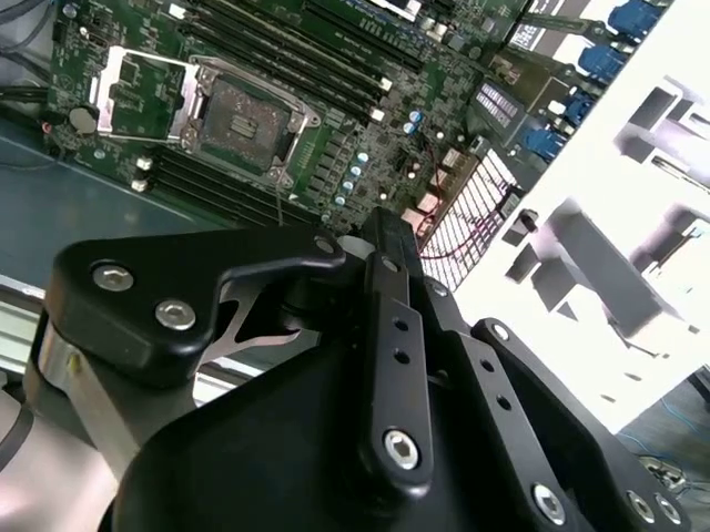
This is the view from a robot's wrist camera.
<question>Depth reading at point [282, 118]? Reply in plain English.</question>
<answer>The estimated depth of point [282, 118] from the camera is 33.1 cm.</answer>
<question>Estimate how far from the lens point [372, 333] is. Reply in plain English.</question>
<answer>The estimated depth of point [372, 333] from the camera is 8.6 cm.</answer>
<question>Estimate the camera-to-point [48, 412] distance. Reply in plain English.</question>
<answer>Point [48, 412] lies at roughly 8.3 cm from the camera.</answer>
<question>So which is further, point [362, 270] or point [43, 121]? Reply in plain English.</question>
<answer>Given point [362, 270] and point [43, 121], the farther one from the lens is point [43, 121].</answer>
